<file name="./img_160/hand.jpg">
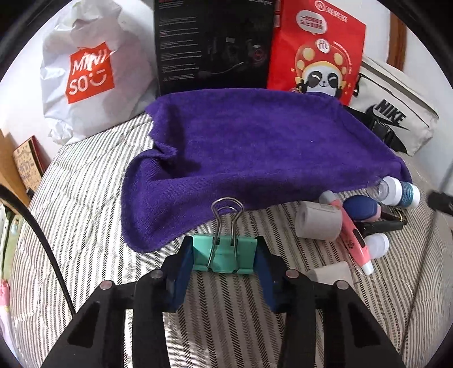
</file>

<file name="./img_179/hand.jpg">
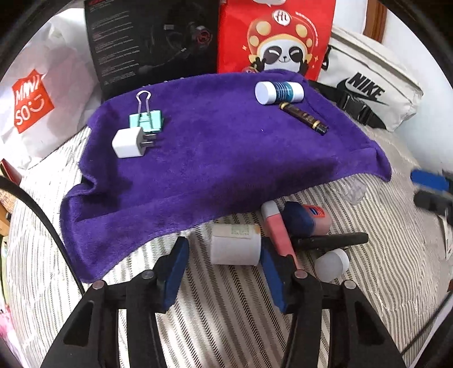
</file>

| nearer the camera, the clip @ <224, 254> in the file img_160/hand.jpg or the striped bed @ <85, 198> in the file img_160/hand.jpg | the clip |
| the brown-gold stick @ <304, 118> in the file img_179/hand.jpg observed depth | 0.207 m |
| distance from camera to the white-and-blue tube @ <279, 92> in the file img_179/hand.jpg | 0.210 m |
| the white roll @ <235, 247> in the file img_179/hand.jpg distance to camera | 0.103 m |
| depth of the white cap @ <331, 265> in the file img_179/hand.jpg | 0.104 m |
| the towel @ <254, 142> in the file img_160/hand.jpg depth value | 0.201 m |
